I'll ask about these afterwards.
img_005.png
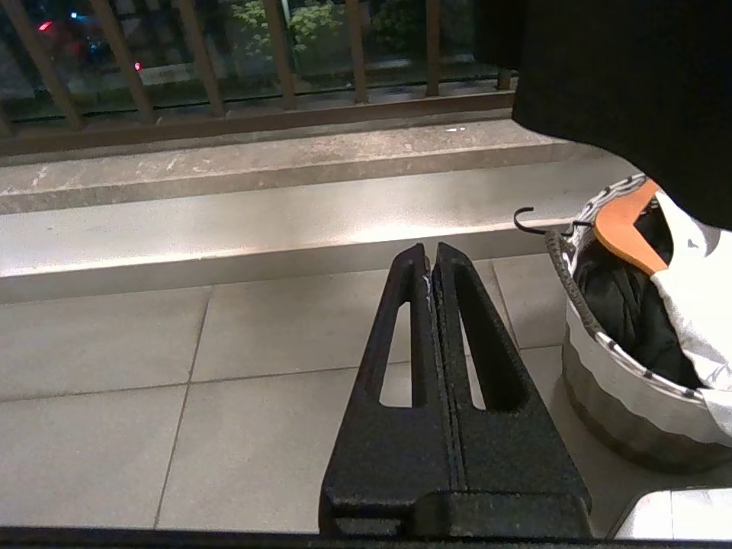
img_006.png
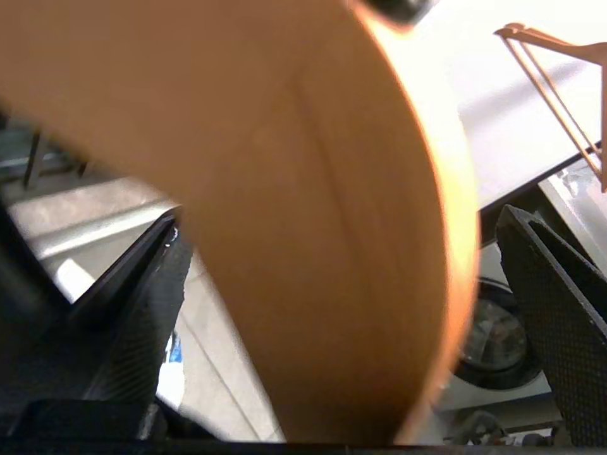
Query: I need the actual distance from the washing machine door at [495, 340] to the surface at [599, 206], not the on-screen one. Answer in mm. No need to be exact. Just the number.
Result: 604
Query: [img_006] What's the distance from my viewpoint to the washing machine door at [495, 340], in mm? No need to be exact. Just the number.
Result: 1508
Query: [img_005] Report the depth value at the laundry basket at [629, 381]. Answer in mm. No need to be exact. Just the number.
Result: 494
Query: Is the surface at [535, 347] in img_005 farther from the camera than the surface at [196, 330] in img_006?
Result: No
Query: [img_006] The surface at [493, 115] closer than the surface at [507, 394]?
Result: Yes
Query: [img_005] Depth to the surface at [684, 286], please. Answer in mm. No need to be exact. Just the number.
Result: 523
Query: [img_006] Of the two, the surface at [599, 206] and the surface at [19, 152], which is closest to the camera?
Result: surface at [19, 152]
